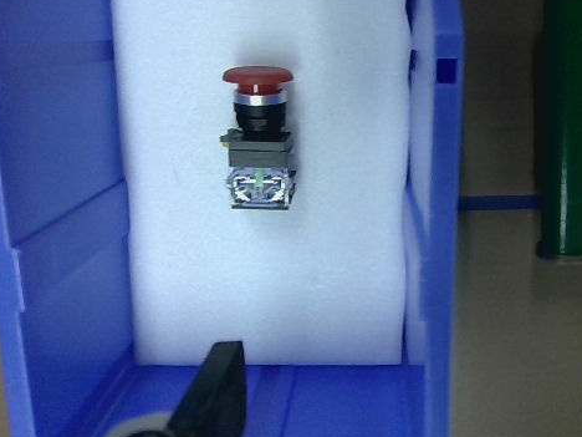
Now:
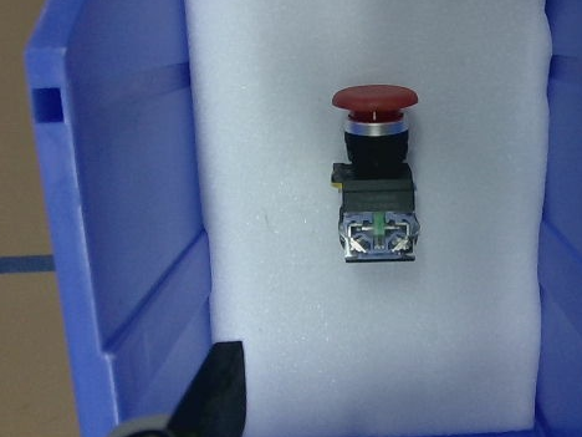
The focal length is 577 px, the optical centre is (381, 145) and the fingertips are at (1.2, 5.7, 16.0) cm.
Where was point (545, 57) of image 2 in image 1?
[405, 51]
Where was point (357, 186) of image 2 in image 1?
[240, 145]
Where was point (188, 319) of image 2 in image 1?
[101, 246]
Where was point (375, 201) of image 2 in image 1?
[255, 159]
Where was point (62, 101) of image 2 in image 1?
out of view
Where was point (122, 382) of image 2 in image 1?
[28, 274]
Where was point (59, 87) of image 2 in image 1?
out of view
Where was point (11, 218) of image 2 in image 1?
out of view
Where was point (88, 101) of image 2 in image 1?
[9, 63]
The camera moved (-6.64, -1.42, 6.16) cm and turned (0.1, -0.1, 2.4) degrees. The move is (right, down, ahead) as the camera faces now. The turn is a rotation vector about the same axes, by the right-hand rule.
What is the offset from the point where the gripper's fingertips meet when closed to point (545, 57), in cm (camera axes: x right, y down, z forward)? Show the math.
Match in image 1: (405, 51)
Lens distortion: small
Without the rotation = (405, 51) rotated by (-0.1, 0.1, -2.4) degrees = (402, 51)
Parallax in x = 402 - 545 = -143 px
Pixels from centre = 402 - 381 = 21 px
Depth = (focal length * move right - pixels from centre * move ahead) / parallax = (577 * (-6.64) - 21 * 6.16) / (-143) = (-3831.28 - 129.36) / (-143) = -3960.64 / (-143) = 27.7 cm
Right of the camera = (x - centre x) * depth / focal length = (545 - 381) * 27.7 / 577 = 7.9 cm
Down from the camera = (y - centre y) * depth / focal length = (57 - 145) * 27.7 / 577 = -4.2 cm
Offset = (right, down, depth) - fingertips = (7.9, -4.2, 27.7) - (1.2, 5.7, 16.0) = (6.7, -9.9, 11.7) cm
If I closed now, would that point be between the fingertips? no
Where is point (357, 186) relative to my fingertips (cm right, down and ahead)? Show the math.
Match in image 1: (240, 145)
Lens distortion: small
Without the rotation = (240, 145) rotated by (-0.1, 0.1, -2.4) degrees = (241, 152)
Parallax in x = 241 - 357 = -116 px
Pixels from centre = 241 - 381 = -140 px
Depth = (focal length * move right - pixels from centre * move ahead) / parallax = (577 * (-6.64) - (-140) * 6.16) / (-116) = (-3831.28 - (-862.4)) / (-116) = -2968.88 / (-116) = 25.6 cm
Right of the camera = (x - centre x) * depth / focal length = (357 - 381) * 25.6 / 577 = -1.1 cm
Down from the camera = (y - centre y) * depth / focal length = (186 - 145) * 25.6 / 577 = 1.8 cm
Offset = (right, down, depth) - fingertips = (-1.1, 1.8, 25.6) - (1.2, 5.7, 16.0) = (-2.3, -3.9, 9.6) cm
If I closed now, would that point be between the fingertips? no
